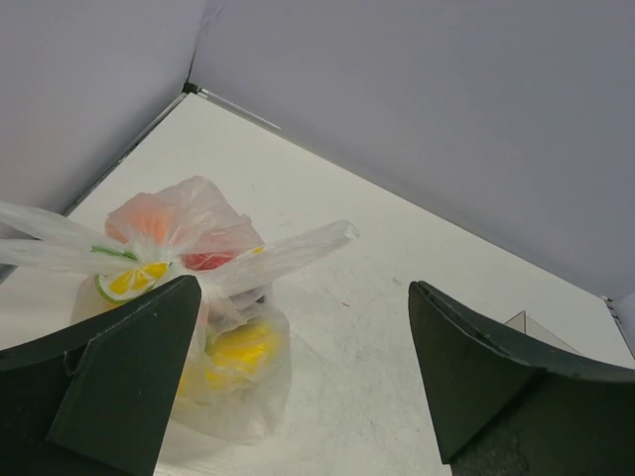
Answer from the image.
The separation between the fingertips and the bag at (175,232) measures 253 millimetres.
